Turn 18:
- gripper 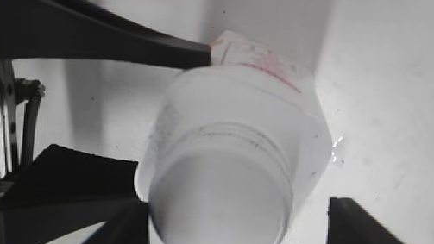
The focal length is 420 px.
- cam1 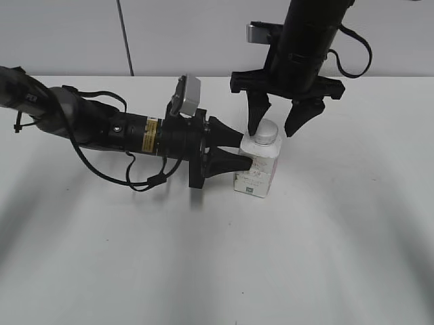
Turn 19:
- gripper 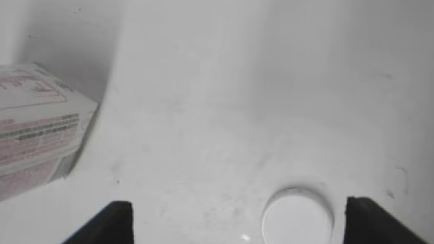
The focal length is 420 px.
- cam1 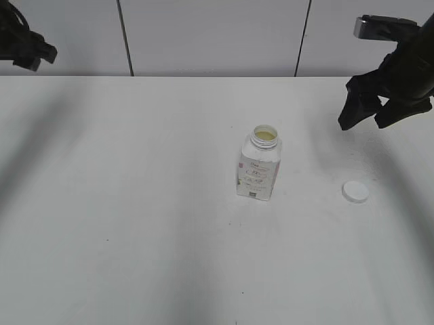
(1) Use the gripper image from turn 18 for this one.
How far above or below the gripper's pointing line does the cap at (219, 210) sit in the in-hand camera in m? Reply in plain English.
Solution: 0.013 metres up relative to the gripper axis.
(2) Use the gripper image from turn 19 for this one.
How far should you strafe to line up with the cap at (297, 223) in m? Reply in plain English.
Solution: 0.034 metres to the right, more or less.
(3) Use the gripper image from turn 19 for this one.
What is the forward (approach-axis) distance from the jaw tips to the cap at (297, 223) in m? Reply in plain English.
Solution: About 0.095 metres, forward only.
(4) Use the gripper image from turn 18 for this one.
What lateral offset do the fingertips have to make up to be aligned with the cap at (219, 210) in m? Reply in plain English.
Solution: I'd say 0.005 metres to the left.
